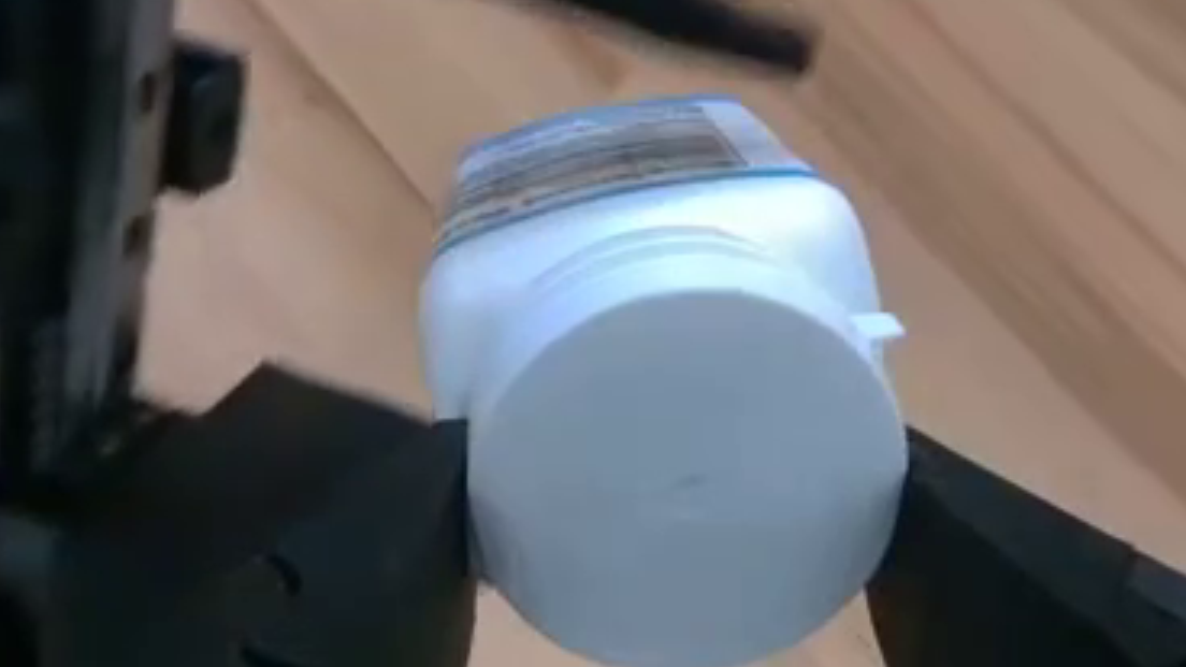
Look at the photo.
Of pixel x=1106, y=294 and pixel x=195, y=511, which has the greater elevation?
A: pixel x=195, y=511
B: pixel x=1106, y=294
A
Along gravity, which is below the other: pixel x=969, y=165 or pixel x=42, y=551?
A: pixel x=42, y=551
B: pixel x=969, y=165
B
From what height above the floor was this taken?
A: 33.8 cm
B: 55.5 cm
A
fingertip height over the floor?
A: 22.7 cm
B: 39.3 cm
A
